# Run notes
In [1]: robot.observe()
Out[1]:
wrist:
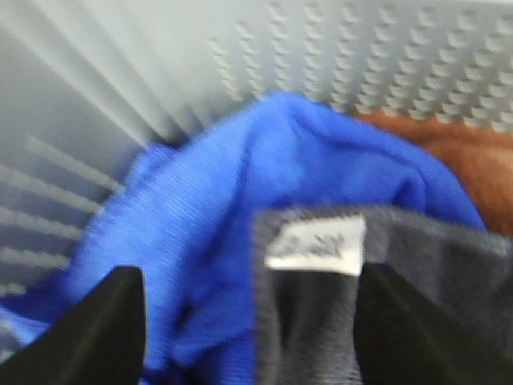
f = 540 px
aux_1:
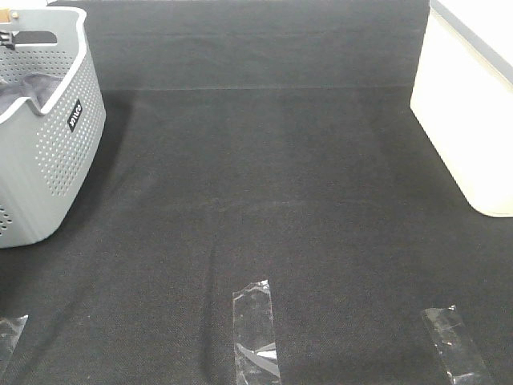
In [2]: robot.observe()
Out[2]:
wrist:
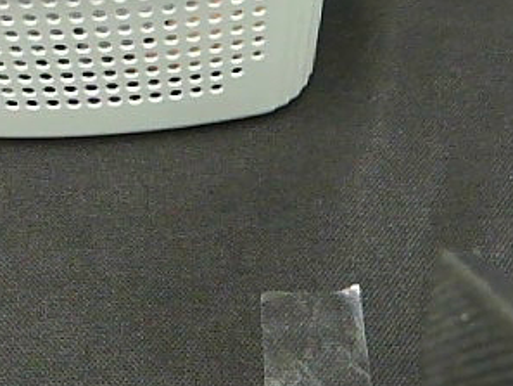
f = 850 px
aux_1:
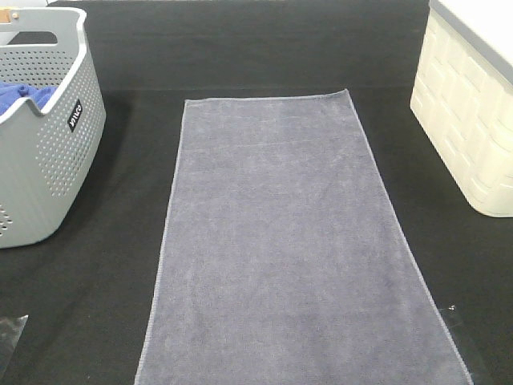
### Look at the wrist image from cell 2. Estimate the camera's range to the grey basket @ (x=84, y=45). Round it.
38 cm.

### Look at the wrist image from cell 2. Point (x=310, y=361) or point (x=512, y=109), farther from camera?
Point (x=512, y=109).

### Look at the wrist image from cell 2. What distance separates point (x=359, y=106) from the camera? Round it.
46 cm.

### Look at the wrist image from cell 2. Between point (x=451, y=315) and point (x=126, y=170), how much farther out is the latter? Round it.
32 cm.

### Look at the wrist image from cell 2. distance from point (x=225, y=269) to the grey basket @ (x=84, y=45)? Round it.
12 cm.

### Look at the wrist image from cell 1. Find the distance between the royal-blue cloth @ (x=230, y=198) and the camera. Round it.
18 cm.

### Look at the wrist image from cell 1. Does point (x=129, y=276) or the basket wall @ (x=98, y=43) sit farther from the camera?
The basket wall @ (x=98, y=43).

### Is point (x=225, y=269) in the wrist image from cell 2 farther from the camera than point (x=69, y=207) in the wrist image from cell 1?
Yep.

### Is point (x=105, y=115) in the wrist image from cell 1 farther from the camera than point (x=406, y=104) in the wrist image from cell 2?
Nope.

